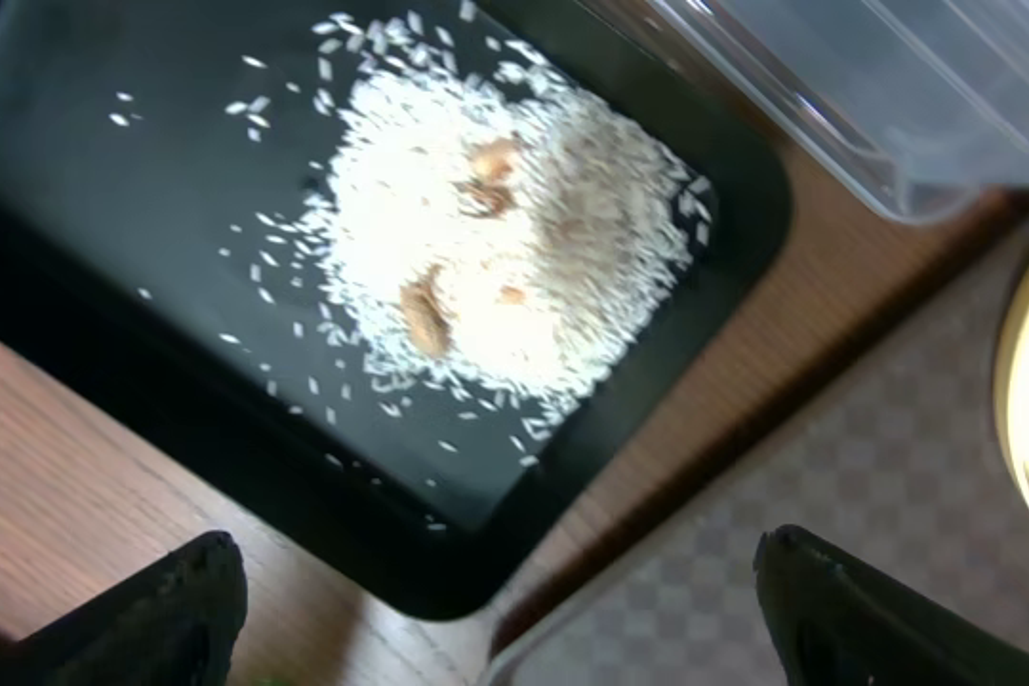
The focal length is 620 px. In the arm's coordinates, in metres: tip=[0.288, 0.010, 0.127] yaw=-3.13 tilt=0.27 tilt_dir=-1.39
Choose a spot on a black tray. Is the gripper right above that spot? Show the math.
Black tray: at (37, 265)
Where the gripper would land: (510, 366)
Offset right in the picture ≈ -0.183 m
Offset up in the picture ≈ 0.033 m
Picture right, in the arm's axes = (cos(yaw), sin(yaw)) = (cos(-3.13), sin(-3.13)) = (-1.000, -0.012)
Picture up, in the arm's axes = (-sin(yaw), cos(yaw)) = (0.012, -1.000)
Move = offset right * picture right + offset up * picture up = -0.183 * (-1.000, -0.012) + 0.033 * (0.012, -1.000) = (0.183, -0.031) m
Goal = tip + move = (0.288, 0.010) + (0.183, -0.031) = (0.471, -0.021) m
Distance to move = sqrt(0.183^2 + (-0.031)^2) = 0.186 m
Lined up (within 0.02 m)? 0.186 >= 0.02, so no
